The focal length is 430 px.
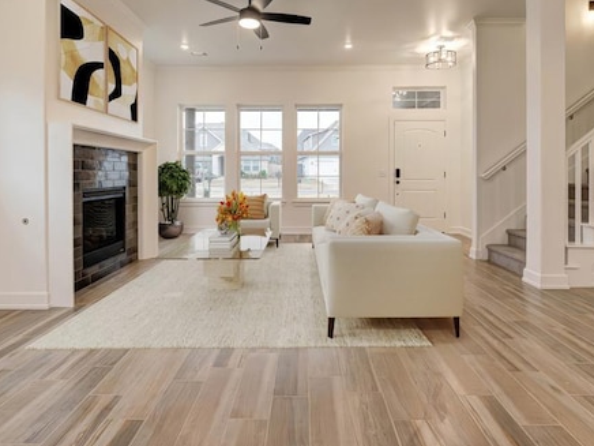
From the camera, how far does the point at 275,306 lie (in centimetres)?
341

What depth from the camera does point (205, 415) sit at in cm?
183

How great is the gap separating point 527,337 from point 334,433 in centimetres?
170

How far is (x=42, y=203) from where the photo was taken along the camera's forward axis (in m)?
3.35

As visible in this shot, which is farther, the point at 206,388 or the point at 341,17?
the point at 341,17

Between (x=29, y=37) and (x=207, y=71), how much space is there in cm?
461

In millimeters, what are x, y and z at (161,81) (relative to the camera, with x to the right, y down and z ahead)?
(-2445, -2554, 7776)

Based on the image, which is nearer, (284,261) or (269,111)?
(284,261)

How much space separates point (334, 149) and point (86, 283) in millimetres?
5104

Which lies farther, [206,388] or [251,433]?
[206,388]

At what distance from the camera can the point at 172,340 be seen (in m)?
2.70

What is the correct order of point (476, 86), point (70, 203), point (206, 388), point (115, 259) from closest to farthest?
point (206, 388), point (70, 203), point (115, 259), point (476, 86)

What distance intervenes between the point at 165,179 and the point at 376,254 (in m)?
5.39

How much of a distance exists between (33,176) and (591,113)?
6198mm

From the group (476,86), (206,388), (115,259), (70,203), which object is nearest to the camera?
(206,388)

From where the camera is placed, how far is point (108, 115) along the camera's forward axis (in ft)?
14.9

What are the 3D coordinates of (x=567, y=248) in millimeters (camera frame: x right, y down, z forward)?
(2562, 245, 4100)

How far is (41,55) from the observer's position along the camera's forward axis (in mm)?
3333

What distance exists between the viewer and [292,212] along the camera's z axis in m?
7.91

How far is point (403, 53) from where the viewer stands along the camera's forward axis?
6905mm

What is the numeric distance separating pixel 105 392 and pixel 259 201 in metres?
4.41

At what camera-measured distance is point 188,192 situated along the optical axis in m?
8.00

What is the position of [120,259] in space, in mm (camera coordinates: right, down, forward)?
(-1989, 414, 4873)
